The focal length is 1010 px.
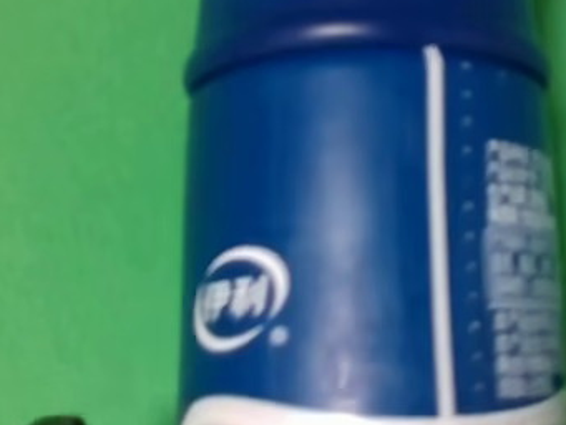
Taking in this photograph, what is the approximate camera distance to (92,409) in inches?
5.78

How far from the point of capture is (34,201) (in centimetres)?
15.1

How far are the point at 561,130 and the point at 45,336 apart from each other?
0.08 meters

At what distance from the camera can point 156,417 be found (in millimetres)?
147

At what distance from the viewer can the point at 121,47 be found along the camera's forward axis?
155 millimetres

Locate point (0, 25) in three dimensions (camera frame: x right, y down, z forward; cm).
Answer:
(-4.2, -2.8, 15.5)

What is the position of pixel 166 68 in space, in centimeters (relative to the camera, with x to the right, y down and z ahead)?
(-1.8, -2.2, 15.5)

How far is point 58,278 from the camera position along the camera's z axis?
150 mm

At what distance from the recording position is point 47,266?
15.0cm

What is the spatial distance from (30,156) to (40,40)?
0.059ft

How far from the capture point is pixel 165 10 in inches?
6.17

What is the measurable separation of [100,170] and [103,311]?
0.068ft

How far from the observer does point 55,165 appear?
0.15 metres
